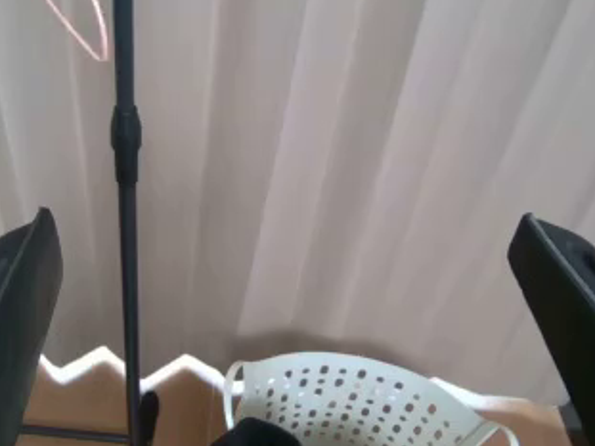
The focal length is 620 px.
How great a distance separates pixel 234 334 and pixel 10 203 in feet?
1.71

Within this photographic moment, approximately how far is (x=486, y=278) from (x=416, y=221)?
21.4 cm

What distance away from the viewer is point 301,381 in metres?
1.15

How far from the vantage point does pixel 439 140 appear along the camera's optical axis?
39.75 inches

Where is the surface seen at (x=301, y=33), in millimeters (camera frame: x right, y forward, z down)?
(3, 881, -259)

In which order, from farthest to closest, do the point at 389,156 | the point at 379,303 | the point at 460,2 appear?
the point at 379,303 > the point at 389,156 > the point at 460,2

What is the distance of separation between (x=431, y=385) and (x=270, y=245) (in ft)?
1.25

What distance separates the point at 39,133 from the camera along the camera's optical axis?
99.1 centimetres

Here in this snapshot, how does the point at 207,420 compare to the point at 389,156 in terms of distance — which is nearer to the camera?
the point at 389,156

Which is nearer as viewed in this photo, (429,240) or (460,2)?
(460,2)

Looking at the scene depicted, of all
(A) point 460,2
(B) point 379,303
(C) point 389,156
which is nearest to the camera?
(A) point 460,2

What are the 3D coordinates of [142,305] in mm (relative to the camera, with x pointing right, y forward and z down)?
(-317, 1245, 167)

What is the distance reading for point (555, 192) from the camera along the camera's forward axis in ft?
3.56

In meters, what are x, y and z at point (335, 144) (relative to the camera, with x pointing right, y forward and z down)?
(0.059, 1.031, -0.126)

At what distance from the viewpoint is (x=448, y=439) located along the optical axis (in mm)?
1112

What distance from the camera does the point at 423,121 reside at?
3.234ft

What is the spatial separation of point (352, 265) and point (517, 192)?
0.31 meters

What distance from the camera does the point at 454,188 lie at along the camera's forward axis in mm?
1073

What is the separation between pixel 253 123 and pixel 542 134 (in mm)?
445

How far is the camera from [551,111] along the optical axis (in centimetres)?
98.0

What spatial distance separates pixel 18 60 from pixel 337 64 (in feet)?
1.54

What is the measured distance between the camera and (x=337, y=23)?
0.89m
